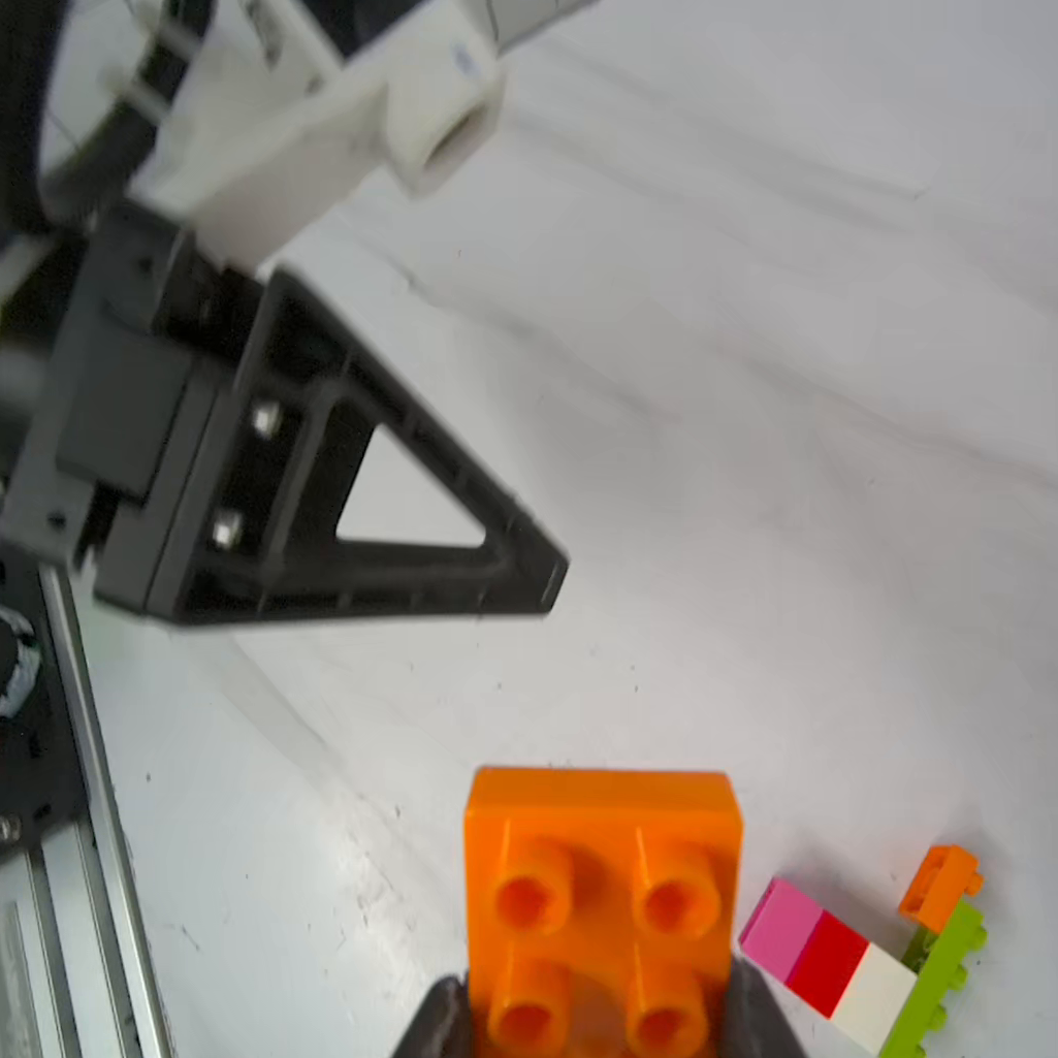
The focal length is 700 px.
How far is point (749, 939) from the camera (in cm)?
28.0
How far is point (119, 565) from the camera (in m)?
0.136
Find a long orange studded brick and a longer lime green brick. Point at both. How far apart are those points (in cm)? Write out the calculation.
Long orange studded brick: at (600, 857), depth ~ 7.6 cm
Longer lime green brick: at (964, 934), depth ~ 27.1 cm
Difference in the image plane ~ 17.0 cm
Depth difference = 27.1 - 7.6 = 19.5 cm
Distance = sqrt(difference in the image plane**2 + depth difference**2) = sqrt(17.0**2 + 19.5**2) = 25.9 cm
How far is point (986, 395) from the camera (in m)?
0.371
